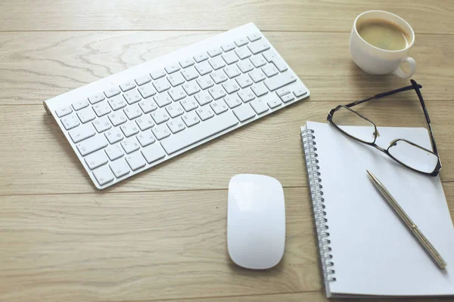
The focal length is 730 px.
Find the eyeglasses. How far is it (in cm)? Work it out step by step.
Pixel: (398, 145)
Endpoints: (336, 107), (440, 163)
Size in pixels = √((440 - 336)² + (163 - 107)²) = 118 px
Physical size ≈ 13.7 cm
Distance from the camera = focal length × physical size / size in pixels = 730 × 13.7 / 118 = 84.8 cm
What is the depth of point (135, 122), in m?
0.818
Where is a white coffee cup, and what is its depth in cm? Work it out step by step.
Pixel: (380, 55)
Endpoints: (354, 22), (411, 75)
Size in pixels = √((411 - 354)² + (75 - 22)²) = 78 px
Physical size ≈ 9.5 cm
Distance from the camera = focal length × physical size / size in pixels = 730 × 9.5 / 78 = 88.9 cm
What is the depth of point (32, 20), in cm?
90.4
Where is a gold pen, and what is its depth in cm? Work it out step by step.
Pixel: (408, 222)
Endpoints: (366, 170), (444, 267)
Size in pixels = √((444 - 366)² + (267 - 170)²) = 124 px
Physical size ≈ 13.2 cm
Distance from the camera = focal length × physical size / size in pixels = 730 × 13.2 / 124 = 77.7 cm
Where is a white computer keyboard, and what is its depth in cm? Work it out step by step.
Pixel: (173, 103)
Endpoints: (69, 141), (284, 62)
Size in pixels = √((284 - 69)² + (141 - 62)²) = 229 px
Physical size ≈ 26.4 cm
Distance from the camera = focal length × physical size / size in pixels = 730 × 26.4 / 229 = 84.2 cm
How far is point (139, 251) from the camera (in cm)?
74.8
